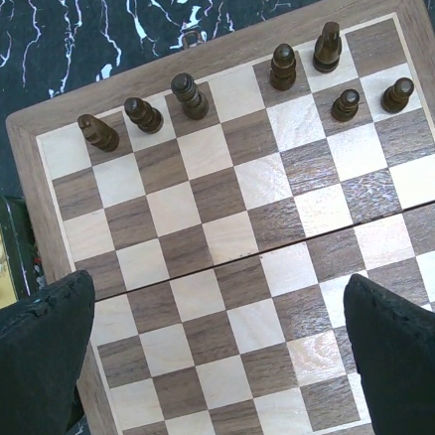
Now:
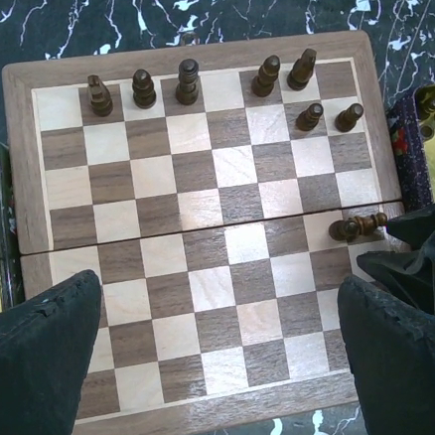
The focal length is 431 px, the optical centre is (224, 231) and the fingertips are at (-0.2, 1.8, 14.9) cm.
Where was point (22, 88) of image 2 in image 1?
[27, 137]
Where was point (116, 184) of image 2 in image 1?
[135, 224]
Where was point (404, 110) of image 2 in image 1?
out of view
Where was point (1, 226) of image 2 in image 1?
[24, 288]
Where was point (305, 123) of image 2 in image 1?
[341, 114]
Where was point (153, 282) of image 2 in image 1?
[190, 326]
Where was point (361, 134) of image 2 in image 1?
[418, 111]
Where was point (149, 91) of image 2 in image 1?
[148, 117]
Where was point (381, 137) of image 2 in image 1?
out of view
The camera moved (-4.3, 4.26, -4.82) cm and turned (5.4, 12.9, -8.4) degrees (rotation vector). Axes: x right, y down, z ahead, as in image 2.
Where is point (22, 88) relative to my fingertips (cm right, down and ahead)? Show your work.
In image 1: (27, 137)
Lens distortion: small
Corrected for the turn = (27, 137) rotated by (-5.4, -12.9, 8.4) degrees = (-84, 130)
Disparity in x = -84 - 22 = -106 px
Pixels from centre = -84 - 224 = -308 px
Depth = (focal length * move right - pixels from centre * move ahead) / disparity = (431 * (-4.3) - (-308) * (-4.82)) / (-106) = (-1853.3 - 1484.56) / (-106) = -3337.86 / (-106) = 31.5 cm
Right of the camera ≈ -14.9 cm
Down from the camera ≈ -10.5 cm
From the fingertips = (right, down, depth) - fingertips = (-14.9, -10.5, 31.5) - (-0.2, 1.8, 14.9) = (-14.7, -12.3, 16.6) cm
Between the fingers? no
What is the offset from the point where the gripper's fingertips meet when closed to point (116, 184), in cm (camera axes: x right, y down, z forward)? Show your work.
In image 1: (135, 224)
Lens distortion: small
Corrected for the turn = (135, 224) rotated by (-5.4, -12.9, 8.4) degrees = (26, 244)
Disparity in x = 26 - 116 = -90 px
Pixels from centre = 26 - 224 = -198 px
Depth = (focal length * move right - pixels from centre * move ahead) / disparity = (431 * (-4.3) - (-198) * (-4.82)) / (-90) = (-1853.3 - 954.36) / (-90) = -2807.66 / (-90) = 31.2 cm
Right of the camera = (x - centre x) * depth / focal length = (116 - 224) * 31.2 / 431 = -7.8 cm
Down from the camera = (y - centre y) * depth / focal length = (184 - 231) * 31.2 / 431 = -3.4 cm
From the fingertips = (right, down, depth) - fingertips = (-7.8, -3.4, 31.2) - (-0.2, 1.8, 14.9) = (-7.6, -5.2, 16.3) cm
Between the fingers? no
